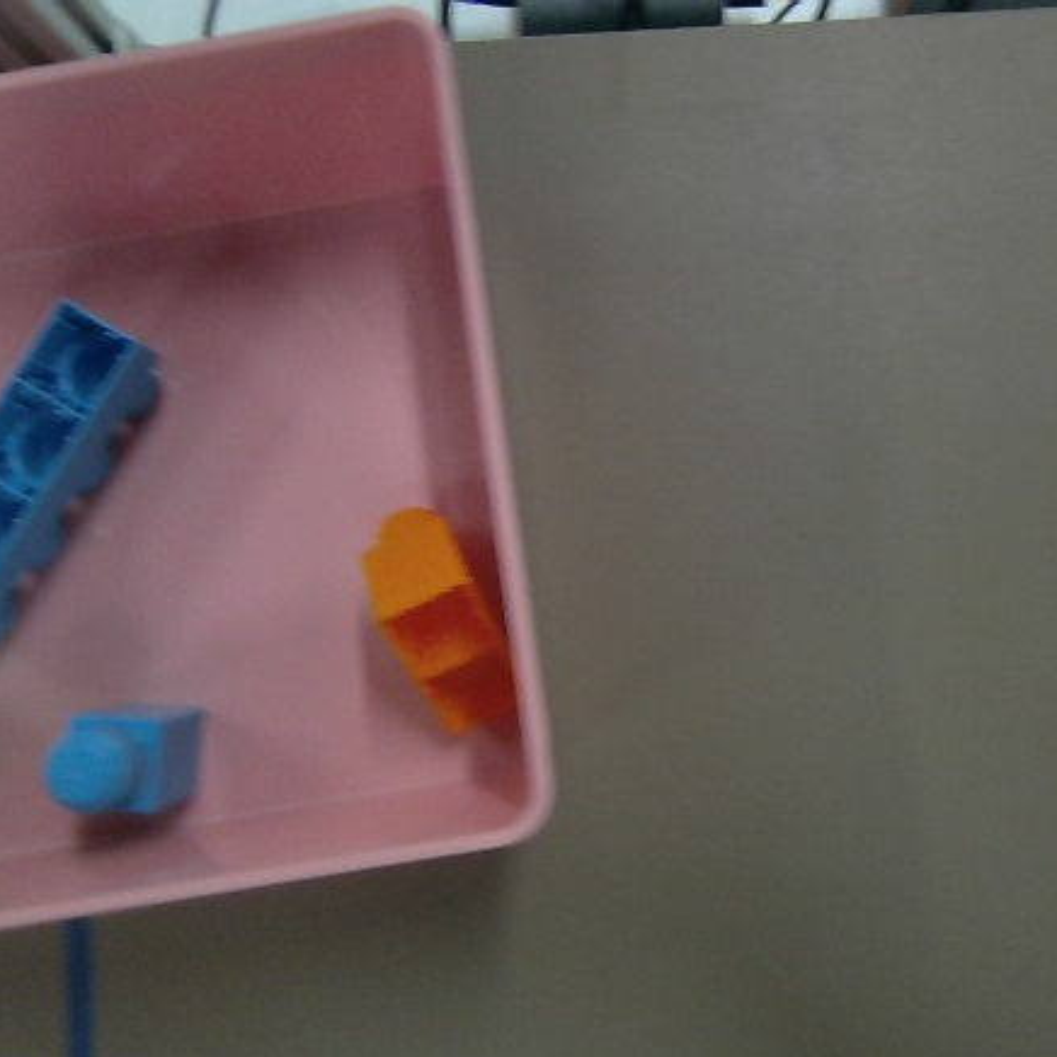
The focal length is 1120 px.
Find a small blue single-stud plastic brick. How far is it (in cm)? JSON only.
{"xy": [122, 757], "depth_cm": 34.8}
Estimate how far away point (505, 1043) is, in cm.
40.1
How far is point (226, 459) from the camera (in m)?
0.413
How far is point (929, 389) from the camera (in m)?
0.414
